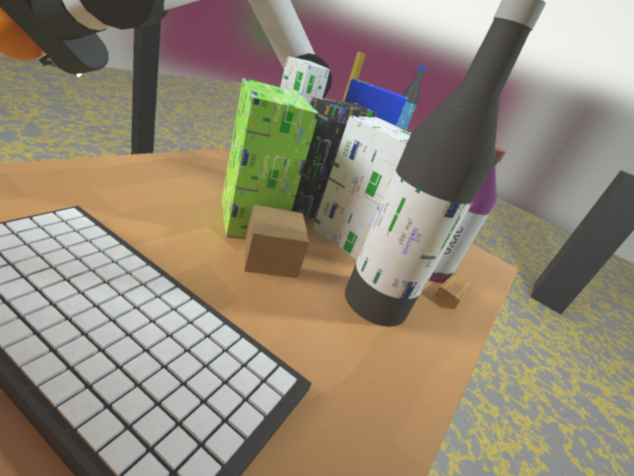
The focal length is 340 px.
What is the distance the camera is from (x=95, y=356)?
0.764ft

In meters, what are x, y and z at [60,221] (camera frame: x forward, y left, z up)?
(0.334, 0.241, 0.016)

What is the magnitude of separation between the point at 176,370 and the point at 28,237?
188 millimetres

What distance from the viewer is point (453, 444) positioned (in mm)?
1291

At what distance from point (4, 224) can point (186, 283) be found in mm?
161

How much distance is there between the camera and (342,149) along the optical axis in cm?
42.9

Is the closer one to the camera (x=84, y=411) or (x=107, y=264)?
(x=84, y=411)

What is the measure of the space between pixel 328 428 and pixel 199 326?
124 mm

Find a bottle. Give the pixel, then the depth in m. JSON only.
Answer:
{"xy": [439, 174], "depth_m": 0.277}

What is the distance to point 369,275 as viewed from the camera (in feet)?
1.131

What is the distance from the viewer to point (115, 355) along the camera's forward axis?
9.34 inches

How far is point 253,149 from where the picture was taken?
362mm

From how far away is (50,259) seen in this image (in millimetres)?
291

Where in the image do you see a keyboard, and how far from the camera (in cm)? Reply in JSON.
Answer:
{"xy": [122, 361], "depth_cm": 23.5}

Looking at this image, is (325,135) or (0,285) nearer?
(0,285)

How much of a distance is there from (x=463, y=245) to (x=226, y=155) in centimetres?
43.2

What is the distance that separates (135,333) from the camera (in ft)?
0.838

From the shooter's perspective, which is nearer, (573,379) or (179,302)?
(179,302)

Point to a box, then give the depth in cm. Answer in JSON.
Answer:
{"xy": [265, 152], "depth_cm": 36.7}

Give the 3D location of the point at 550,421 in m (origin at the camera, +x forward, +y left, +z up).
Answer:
(1.515, -1.043, -0.814)
